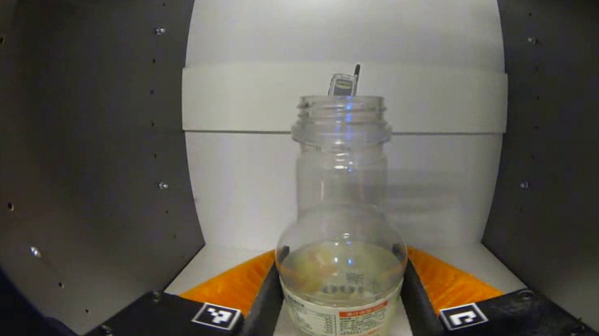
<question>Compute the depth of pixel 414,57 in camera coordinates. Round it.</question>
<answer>8 inches</answer>
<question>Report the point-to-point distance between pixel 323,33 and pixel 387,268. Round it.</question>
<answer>8 inches</answer>
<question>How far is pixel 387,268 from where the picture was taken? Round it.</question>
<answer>4 inches</answer>
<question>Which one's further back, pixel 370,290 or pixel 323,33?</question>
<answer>Pixel 323,33</answer>
